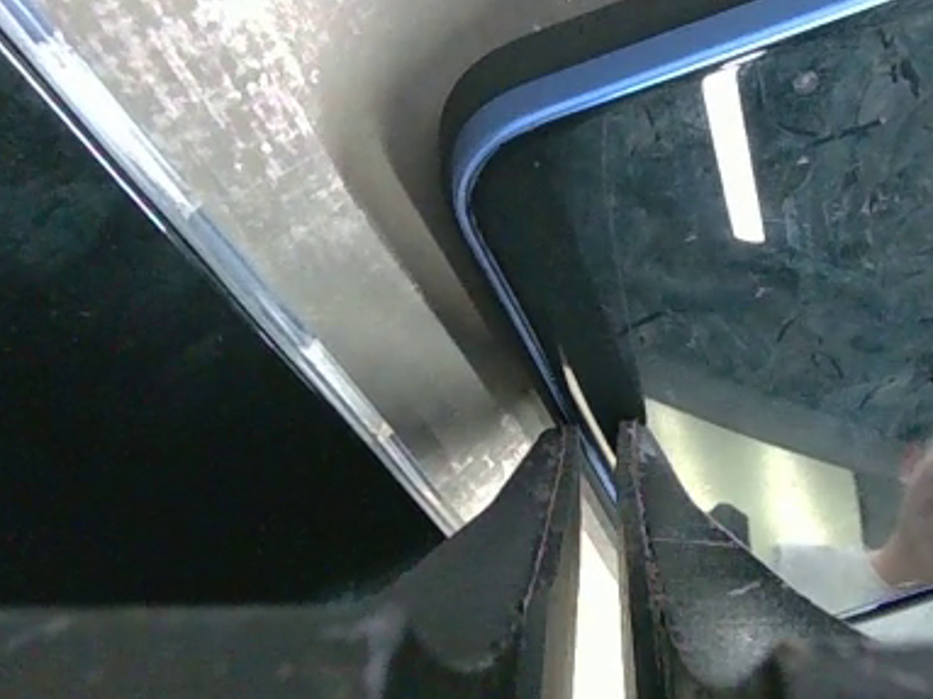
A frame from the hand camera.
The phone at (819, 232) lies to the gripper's right.
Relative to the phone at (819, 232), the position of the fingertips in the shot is lower.
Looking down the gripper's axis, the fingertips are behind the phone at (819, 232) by 11 mm.
